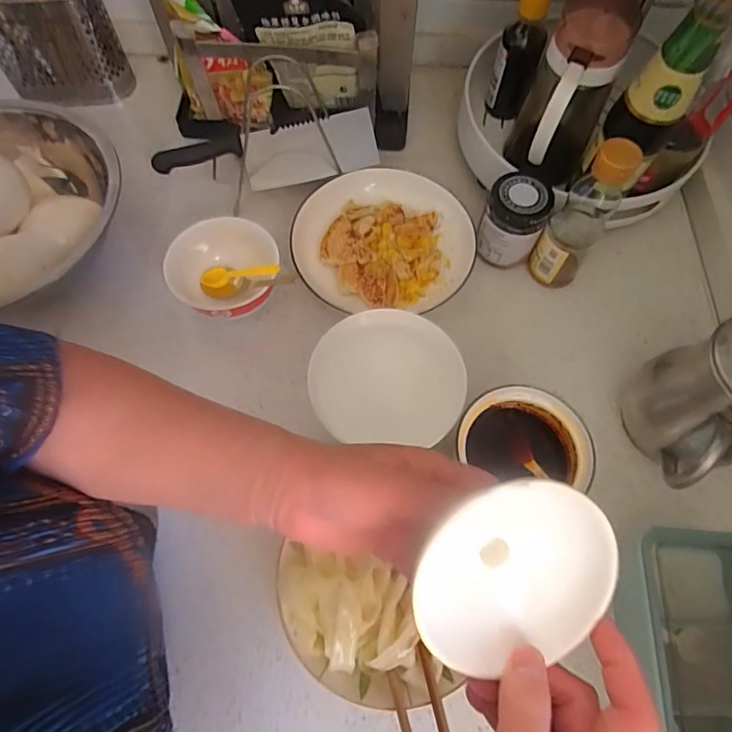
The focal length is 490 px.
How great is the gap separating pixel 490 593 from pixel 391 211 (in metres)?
0.451

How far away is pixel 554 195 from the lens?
0.520m

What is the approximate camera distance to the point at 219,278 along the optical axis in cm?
54.1

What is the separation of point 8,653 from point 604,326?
22.15 inches

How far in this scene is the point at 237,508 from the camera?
289 mm

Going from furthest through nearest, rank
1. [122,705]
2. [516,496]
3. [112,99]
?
1. [112,99]
2. [122,705]
3. [516,496]

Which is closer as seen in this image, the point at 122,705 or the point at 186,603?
the point at 122,705

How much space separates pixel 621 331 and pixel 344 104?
0.428 meters

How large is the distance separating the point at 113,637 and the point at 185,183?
0.506 m

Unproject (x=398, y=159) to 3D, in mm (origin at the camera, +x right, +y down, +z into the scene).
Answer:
(44, -277, 661)

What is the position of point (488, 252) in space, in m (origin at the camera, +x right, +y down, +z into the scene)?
(0.140, -0.129, 0.561)

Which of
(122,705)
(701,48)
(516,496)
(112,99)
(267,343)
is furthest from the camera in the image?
(112,99)

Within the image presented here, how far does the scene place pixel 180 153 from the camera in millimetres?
572

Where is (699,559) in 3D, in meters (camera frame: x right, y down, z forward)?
(0.282, 0.163, 0.414)

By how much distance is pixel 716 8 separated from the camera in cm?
36.3

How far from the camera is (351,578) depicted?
1.248ft

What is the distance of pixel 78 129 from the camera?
1.830 feet

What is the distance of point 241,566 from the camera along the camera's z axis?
457mm

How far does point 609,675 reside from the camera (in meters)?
0.232

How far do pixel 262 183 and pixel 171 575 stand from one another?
43.6cm

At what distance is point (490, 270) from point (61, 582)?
1.631 feet

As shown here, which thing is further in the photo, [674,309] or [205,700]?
[674,309]

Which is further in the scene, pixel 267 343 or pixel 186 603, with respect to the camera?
pixel 267 343
